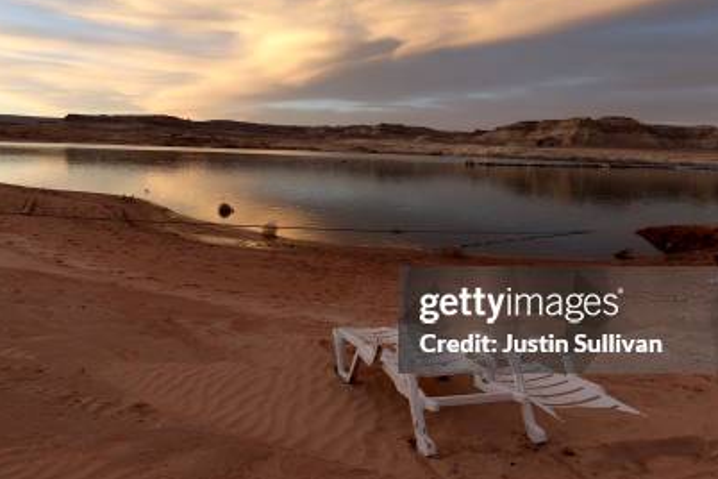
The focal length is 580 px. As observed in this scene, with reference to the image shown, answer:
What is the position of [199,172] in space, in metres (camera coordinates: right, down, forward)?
(-13.34, -5.57, 46.56)

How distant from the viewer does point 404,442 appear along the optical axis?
216 inches

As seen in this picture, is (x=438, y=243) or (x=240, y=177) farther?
(x=240, y=177)

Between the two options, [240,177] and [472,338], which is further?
[240,177]

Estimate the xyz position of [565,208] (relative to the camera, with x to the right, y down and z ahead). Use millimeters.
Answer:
(12028, -1915, 35300)

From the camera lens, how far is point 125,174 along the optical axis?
42043 millimetres

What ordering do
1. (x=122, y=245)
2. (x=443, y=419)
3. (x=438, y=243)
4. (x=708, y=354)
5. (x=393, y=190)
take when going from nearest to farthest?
(x=443, y=419)
(x=708, y=354)
(x=122, y=245)
(x=438, y=243)
(x=393, y=190)

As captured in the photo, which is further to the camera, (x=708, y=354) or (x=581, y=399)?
(x=708, y=354)

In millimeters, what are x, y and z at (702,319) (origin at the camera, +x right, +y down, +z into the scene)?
(6150, 1399, 11219)

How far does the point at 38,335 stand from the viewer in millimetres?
6977

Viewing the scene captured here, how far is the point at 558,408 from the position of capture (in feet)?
20.7

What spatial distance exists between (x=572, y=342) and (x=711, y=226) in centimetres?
2037

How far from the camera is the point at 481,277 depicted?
53.2ft

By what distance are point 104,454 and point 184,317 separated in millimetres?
4790

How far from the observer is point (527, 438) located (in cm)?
564

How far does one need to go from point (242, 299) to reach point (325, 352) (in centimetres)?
392

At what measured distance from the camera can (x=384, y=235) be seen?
23273 millimetres

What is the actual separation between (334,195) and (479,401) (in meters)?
30.4

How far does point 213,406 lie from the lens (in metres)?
5.85

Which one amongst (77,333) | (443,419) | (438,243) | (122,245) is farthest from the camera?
(438,243)

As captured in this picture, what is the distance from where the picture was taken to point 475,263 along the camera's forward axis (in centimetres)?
1845

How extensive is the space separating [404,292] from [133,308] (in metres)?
5.07

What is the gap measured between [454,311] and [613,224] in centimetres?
2188
